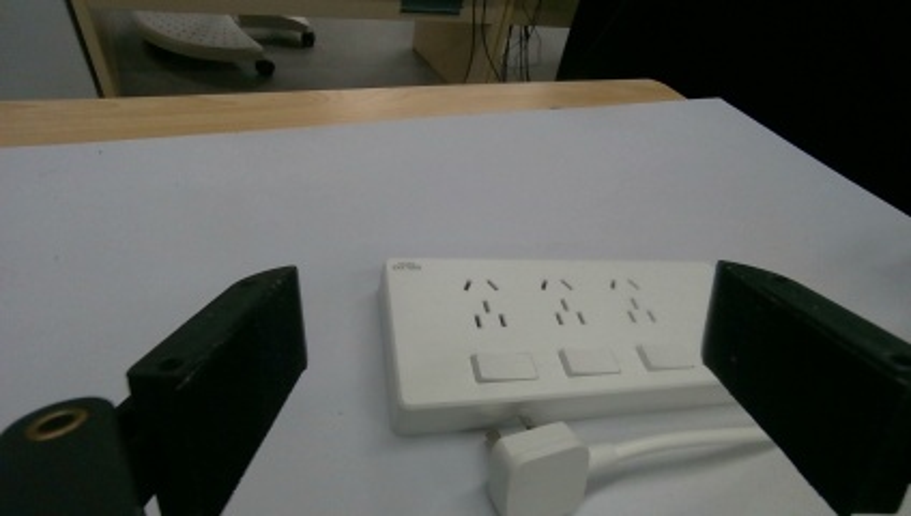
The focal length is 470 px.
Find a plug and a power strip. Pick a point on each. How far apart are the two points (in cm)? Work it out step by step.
Plug: pixel (540, 456), depth: about 17.1 cm
Power strip: pixel (544, 340), depth: about 22.6 cm
Offset across the image: about 3.5 cm
Depth offset = 22.6 - 17.1 = 5.5 cm
Distance = sqrt(offset across the image^2 + depth offset^2) = sqrt(3.5^2 + 5.5^2) = 6.5 cm
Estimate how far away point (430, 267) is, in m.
0.24
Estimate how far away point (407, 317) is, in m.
0.22
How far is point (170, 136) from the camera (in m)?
0.35
